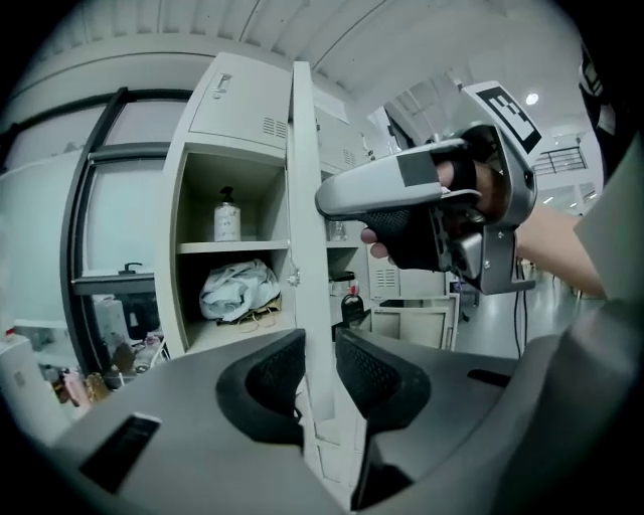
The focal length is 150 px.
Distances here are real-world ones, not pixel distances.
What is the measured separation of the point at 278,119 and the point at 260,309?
0.56m

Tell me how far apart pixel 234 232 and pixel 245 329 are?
25.5 cm

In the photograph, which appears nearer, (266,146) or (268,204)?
(266,146)

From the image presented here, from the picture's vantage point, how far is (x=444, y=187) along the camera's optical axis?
70 millimetres

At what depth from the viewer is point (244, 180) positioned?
0.41m

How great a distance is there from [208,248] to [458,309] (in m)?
0.88

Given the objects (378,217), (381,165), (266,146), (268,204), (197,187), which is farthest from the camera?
(268,204)

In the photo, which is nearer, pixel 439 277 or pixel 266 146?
pixel 266 146

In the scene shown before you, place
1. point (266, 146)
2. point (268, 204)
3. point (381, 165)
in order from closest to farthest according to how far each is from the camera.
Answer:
point (381, 165) < point (266, 146) < point (268, 204)

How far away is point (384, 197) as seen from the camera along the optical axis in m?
0.08

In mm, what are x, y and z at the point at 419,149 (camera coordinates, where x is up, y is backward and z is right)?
(57, -64, 52)

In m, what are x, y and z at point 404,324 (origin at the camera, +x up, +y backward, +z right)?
(-0.244, -0.473, 0.289)

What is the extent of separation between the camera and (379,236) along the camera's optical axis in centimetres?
11.6

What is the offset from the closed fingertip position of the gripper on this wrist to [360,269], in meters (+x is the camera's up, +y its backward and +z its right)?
(-0.001, -0.478, 0.145)

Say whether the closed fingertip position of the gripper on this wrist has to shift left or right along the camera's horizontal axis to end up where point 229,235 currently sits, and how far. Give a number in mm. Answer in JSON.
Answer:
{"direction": "left", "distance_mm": 248}

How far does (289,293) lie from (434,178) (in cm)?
43.4

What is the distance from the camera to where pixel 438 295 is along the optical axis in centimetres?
42.1

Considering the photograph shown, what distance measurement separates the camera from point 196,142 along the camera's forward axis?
0.736 ft

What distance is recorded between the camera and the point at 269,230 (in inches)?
21.06

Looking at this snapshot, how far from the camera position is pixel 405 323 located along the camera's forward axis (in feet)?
1.55

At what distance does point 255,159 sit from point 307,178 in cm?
32.5

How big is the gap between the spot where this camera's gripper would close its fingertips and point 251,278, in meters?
0.36

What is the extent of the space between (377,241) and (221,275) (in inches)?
16.42

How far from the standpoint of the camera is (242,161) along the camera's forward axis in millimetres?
323

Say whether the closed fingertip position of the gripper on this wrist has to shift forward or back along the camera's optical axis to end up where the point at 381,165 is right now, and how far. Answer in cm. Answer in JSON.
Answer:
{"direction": "back", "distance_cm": 3.6}

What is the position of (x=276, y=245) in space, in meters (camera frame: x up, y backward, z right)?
(0.022, -0.350, -0.107)

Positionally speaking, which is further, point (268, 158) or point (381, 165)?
point (268, 158)
